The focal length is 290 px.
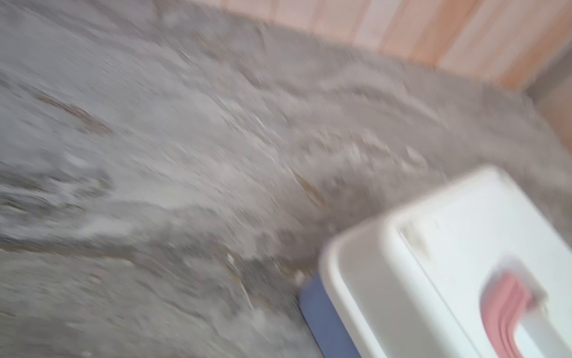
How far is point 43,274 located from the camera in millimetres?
197

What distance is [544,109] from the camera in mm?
690

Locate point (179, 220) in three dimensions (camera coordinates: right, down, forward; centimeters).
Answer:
(-9.0, 3.4, 24.9)

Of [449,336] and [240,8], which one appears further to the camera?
[240,8]

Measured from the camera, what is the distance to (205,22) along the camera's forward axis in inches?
16.52

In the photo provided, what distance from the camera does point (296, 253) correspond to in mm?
267

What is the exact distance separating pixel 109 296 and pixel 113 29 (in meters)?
0.285

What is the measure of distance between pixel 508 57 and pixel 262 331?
73.1 cm

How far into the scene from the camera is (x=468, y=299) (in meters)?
0.137

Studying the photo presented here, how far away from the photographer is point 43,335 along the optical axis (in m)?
0.178

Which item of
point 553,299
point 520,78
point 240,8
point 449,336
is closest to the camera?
point 449,336

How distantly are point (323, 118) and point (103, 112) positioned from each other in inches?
9.51

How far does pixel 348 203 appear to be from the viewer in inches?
12.70

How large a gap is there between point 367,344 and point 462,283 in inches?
2.37

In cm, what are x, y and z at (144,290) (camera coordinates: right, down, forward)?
(-10.4, 7.7, 21.0)

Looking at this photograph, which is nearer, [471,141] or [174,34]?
[174,34]

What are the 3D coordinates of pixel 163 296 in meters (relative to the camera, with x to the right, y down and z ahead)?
(-0.091, 0.082, 0.211)

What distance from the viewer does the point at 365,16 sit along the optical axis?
20.87 inches

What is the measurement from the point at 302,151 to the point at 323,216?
8.1cm

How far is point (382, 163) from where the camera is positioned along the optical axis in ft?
1.245

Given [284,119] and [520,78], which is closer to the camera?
[284,119]

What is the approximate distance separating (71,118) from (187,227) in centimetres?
14.0

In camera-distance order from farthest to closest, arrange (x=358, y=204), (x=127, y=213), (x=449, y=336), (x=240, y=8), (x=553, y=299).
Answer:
(x=240, y=8) > (x=358, y=204) > (x=127, y=213) > (x=553, y=299) > (x=449, y=336)
